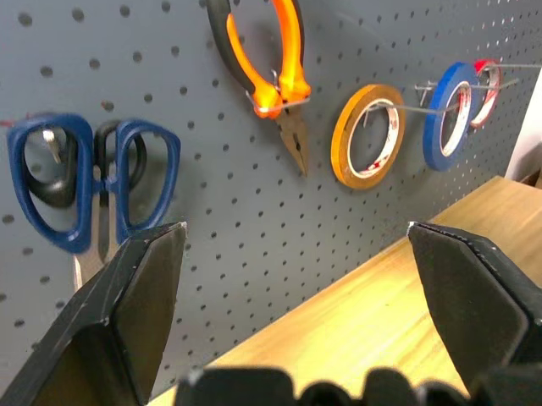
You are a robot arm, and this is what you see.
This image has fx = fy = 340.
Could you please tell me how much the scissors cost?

I can't tell what the scissors cost from a photo.

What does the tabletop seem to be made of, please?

Light-coloured wood.

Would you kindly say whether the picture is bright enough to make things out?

Yes, the scene is lit well enough to make out the hanging items clearly.

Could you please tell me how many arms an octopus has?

An octopus has eight arms.

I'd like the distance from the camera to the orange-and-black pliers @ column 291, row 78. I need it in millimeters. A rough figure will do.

230mm

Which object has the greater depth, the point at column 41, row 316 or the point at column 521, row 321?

the point at column 41, row 316

